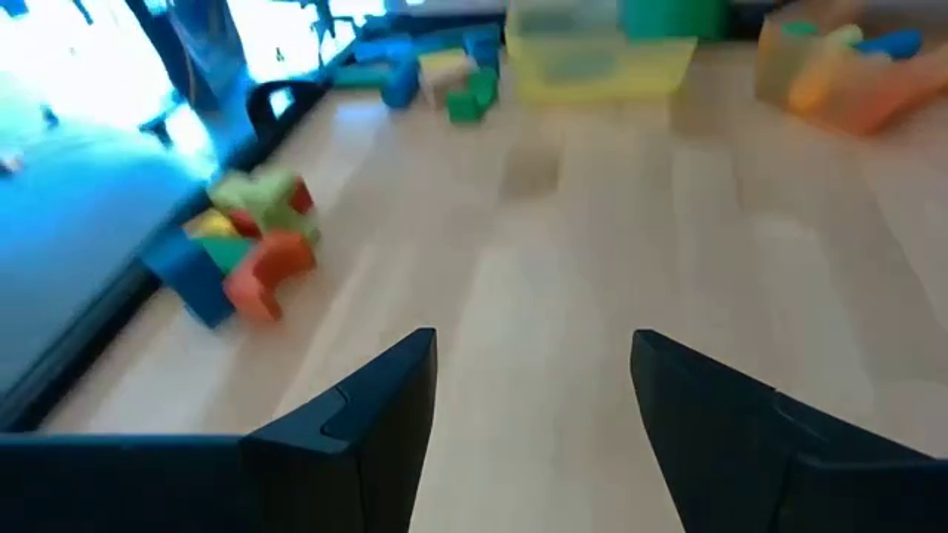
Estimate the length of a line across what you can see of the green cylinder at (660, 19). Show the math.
Physical span ≈ 12.2 cm
Edges: (619, 19), (726, 19)
Span in pixels = 726 − 619 = 107 px
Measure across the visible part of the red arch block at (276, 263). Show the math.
Physical span ≈ 6.8 cm
Edges: (242, 314), (297, 233)
Span in pixels = √((297 − 242)² + (314 − 233)²) = 98 px
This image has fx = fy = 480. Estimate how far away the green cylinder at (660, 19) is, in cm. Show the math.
Distance = focal length × physical span ÷ span in pixels = 480 × 12.2 ÷ 107 = 54.7 cm
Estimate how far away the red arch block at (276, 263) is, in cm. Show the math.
Distance = focal length × physical span ÷ span in pixels = 480 × 6.8 ÷ 98 = 33.3 cm
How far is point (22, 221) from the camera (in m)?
2.04
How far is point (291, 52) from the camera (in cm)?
300.8
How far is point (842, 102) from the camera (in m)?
0.39
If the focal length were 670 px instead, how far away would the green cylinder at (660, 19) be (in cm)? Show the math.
Distance = focal length × physical span ÷ span in pixels = 670 × 12.2 ÷ 107 = 76.4 cm
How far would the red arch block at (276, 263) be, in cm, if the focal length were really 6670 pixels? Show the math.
Distance = focal length × physical span ÷ span in pixels = 6670 × 6.8 ÷ 98 = 462.8 cm
